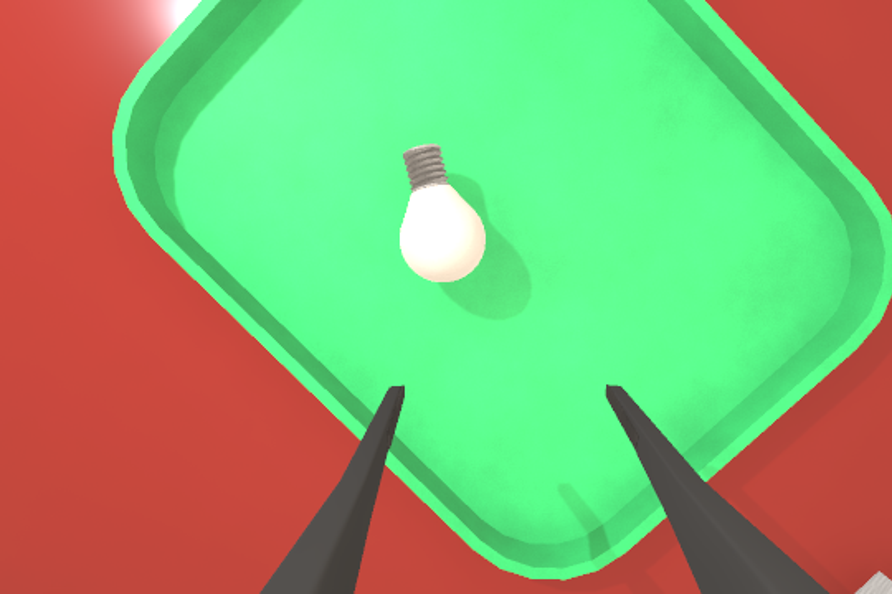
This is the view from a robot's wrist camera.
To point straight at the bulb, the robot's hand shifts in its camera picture up.
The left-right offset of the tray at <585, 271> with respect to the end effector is 1.7 in to the right.
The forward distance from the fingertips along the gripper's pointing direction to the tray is 3.1 in.
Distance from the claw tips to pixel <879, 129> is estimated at 8.5 in.
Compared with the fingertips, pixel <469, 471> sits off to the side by 0.5 in to the left.
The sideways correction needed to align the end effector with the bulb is 0.9 in to the left.
